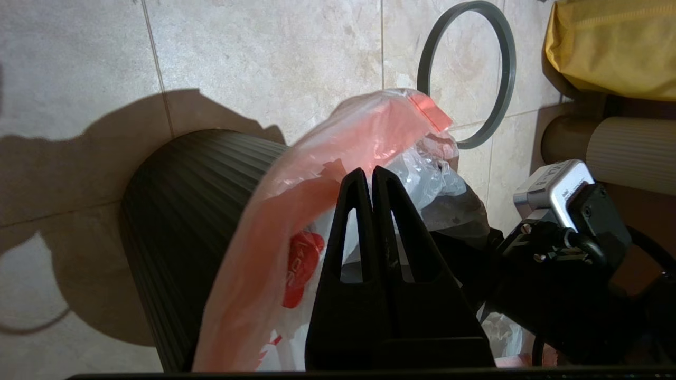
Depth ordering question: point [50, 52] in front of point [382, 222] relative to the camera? No.
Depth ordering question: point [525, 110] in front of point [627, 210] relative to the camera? Yes.
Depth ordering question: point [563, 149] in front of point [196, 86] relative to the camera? No.
